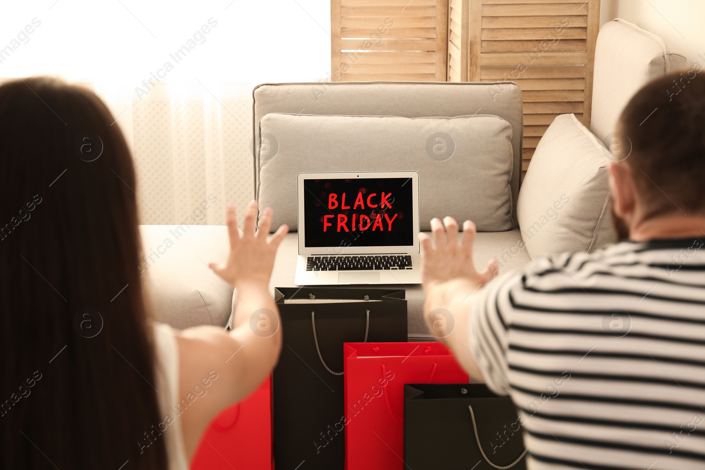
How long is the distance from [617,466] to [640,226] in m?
0.25

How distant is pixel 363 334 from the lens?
1513 mm

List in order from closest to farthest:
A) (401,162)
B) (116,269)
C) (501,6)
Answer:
(116,269), (401,162), (501,6)

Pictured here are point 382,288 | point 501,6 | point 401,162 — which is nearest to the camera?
point 382,288

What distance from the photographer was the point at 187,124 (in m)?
2.92

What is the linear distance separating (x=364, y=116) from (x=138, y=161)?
4.32 ft

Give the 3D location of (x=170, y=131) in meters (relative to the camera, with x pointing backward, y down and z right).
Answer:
(-2.94, -0.49, -0.85)

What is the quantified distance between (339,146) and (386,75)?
2.88 ft

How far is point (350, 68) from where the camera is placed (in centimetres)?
276

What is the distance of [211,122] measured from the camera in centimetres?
293

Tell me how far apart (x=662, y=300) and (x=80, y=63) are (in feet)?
9.28

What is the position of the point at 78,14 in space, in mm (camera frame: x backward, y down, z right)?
(-2773, -973, -1209)

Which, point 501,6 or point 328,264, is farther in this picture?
point 501,6

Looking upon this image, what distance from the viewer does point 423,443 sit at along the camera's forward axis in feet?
4.40

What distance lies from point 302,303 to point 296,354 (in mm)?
130

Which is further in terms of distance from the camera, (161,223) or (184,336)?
(161,223)

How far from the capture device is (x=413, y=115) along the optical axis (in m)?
2.19

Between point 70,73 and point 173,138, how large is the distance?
53 cm

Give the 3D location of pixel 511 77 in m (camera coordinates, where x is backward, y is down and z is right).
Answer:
(-2.52, -0.63, 0.64)

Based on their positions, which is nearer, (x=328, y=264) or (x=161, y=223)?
(x=328, y=264)

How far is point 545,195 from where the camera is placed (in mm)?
1833

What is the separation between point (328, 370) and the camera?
1525 millimetres

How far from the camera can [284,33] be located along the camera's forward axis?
9.25ft
